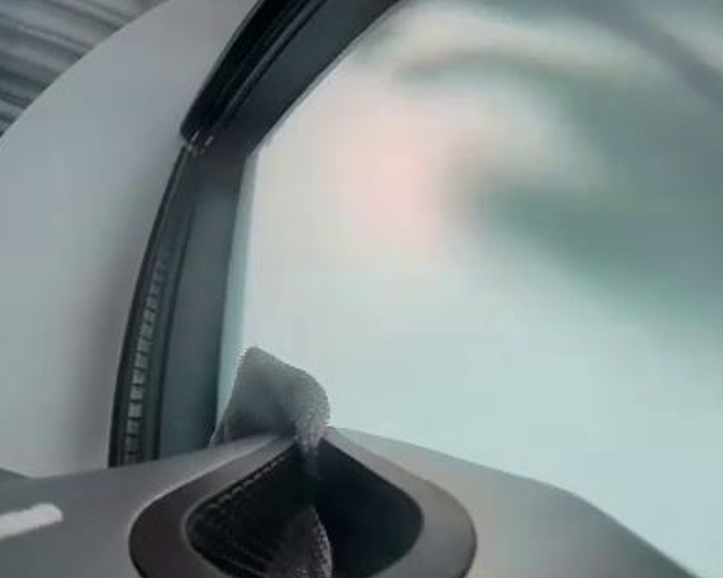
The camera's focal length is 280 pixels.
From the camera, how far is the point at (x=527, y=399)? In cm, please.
9.6 cm
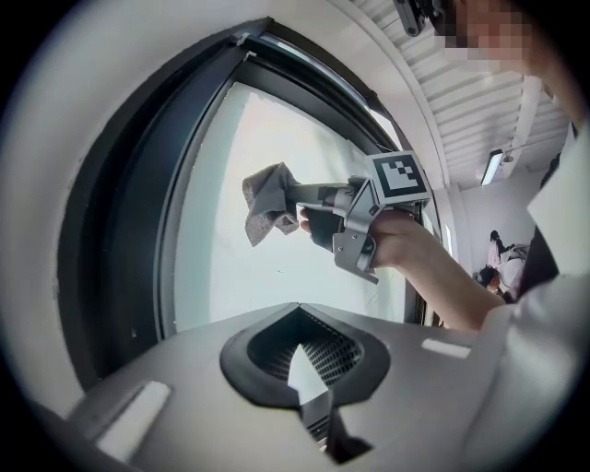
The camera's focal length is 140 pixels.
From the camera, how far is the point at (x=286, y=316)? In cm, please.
8.4 cm
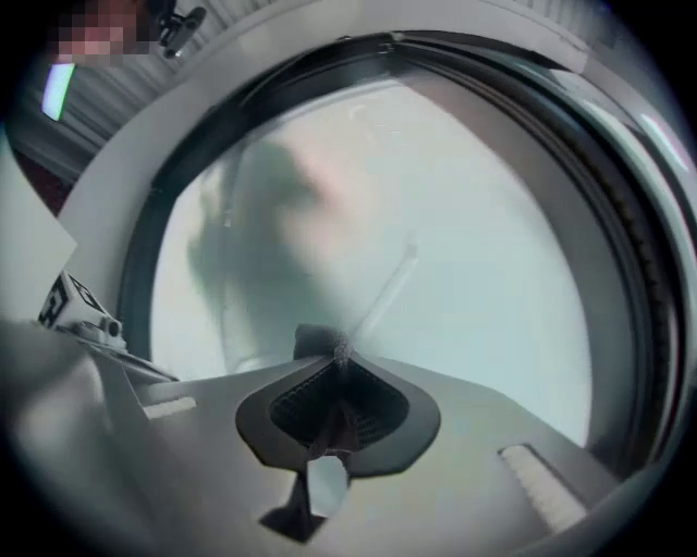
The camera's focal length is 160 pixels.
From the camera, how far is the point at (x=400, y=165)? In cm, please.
16.4 cm
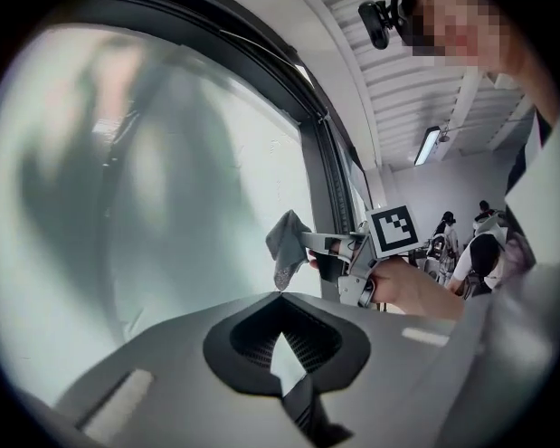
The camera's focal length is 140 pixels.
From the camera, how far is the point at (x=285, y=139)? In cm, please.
34.0 cm
